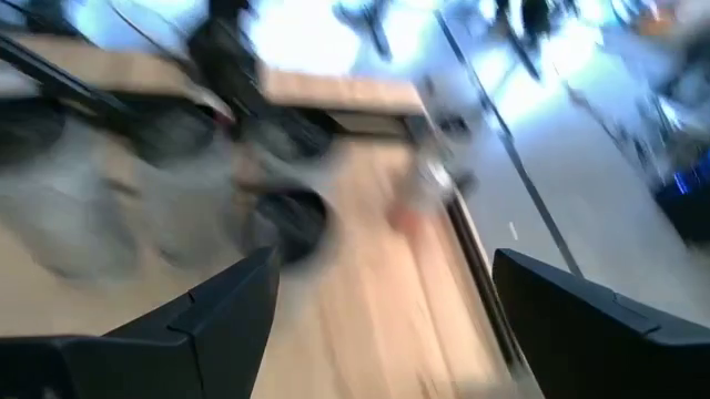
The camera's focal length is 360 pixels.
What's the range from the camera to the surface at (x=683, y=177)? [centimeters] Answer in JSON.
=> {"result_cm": 237.8}
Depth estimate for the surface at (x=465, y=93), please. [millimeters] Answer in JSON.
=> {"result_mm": 2470}
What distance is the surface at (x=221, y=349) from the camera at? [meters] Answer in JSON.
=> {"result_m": 0.069}
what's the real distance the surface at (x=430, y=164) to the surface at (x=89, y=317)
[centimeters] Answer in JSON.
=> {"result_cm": 45.0}
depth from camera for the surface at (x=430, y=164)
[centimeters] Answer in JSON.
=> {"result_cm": 50.8}
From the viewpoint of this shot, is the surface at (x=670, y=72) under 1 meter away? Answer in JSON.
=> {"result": false}
